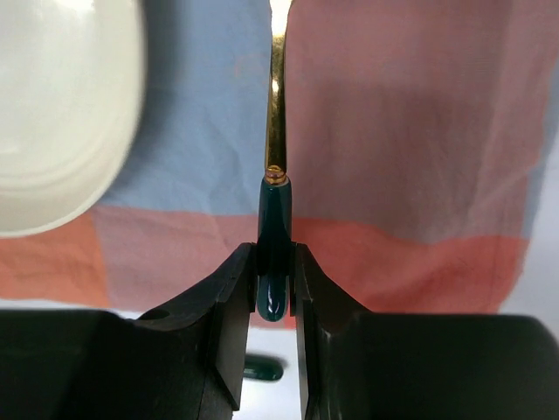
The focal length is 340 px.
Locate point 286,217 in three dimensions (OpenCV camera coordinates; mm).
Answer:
(0, 4, 128)

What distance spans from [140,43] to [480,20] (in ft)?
0.351

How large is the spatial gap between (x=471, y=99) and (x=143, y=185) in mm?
140

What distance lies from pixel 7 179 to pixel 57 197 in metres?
0.033

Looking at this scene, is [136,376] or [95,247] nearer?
[136,376]

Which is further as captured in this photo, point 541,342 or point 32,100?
point 32,100

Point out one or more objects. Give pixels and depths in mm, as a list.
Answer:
- gold spoon (275,132): 112 mm
- plate (60,113): 142 mm

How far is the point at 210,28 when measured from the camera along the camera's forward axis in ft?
0.387

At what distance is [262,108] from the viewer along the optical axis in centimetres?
13.2

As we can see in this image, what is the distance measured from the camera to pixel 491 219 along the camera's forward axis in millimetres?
141

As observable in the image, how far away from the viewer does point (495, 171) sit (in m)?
0.131

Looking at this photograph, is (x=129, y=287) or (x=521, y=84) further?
(x=129, y=287)

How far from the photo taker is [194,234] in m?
0.170

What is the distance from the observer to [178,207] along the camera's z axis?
16.3cm

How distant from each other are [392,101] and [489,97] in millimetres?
33

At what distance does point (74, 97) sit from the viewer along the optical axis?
137 millimetres

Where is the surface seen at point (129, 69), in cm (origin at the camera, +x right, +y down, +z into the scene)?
(-5.4, -4.7, 11.6)

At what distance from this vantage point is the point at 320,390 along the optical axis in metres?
0.063
